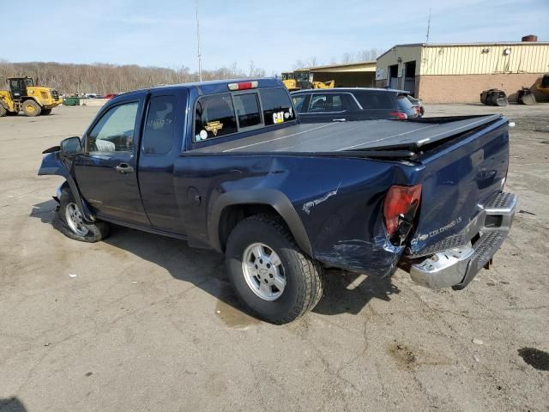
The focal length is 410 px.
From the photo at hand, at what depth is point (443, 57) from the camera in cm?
3375

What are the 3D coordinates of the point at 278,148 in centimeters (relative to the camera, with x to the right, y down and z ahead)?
(3, -45, 324)

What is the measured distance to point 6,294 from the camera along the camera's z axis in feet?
13.3

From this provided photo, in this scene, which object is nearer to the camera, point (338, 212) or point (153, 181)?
point (338, 212)

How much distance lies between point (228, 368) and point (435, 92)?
36.3m

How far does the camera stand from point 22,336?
11.0ft

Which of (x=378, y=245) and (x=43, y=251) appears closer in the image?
(x=378, y=245)

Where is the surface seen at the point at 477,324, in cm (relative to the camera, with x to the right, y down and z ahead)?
(159, 93, 322)

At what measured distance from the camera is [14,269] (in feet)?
15.1

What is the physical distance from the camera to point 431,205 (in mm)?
2545

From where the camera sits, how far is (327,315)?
11.3 feet

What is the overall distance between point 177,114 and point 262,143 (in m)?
0.80

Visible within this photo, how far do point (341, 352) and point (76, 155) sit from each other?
3.79 meters

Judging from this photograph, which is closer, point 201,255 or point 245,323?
point 245,323

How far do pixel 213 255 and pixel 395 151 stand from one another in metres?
2.91

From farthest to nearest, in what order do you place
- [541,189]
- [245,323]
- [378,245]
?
1. [541,189]
2. [245,323]
3. [378,245]

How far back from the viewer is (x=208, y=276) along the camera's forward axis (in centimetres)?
426

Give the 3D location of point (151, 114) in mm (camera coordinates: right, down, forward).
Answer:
(-1188, -882, 3965)

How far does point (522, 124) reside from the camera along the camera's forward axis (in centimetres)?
1794

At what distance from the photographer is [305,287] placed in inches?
118

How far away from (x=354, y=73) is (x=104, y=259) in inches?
2276

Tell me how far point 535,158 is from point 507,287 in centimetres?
772

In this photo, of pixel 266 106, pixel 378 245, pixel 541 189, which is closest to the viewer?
pixel 378 245
